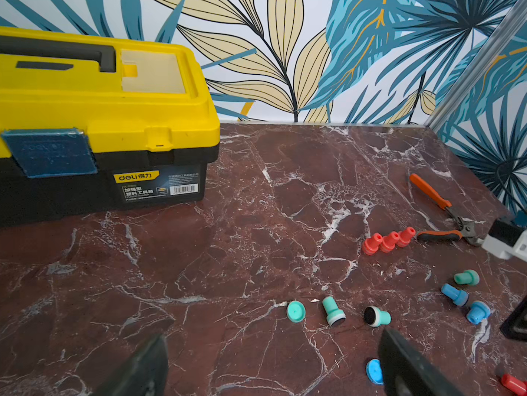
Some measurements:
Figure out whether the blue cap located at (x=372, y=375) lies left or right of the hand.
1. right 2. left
1.
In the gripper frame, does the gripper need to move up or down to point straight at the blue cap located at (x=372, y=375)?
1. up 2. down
2.
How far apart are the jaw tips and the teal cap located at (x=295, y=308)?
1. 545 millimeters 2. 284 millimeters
2.
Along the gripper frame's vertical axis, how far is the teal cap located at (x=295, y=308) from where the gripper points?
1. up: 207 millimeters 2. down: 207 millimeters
2.
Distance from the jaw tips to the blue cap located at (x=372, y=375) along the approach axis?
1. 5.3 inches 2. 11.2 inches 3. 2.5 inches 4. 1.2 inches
1.
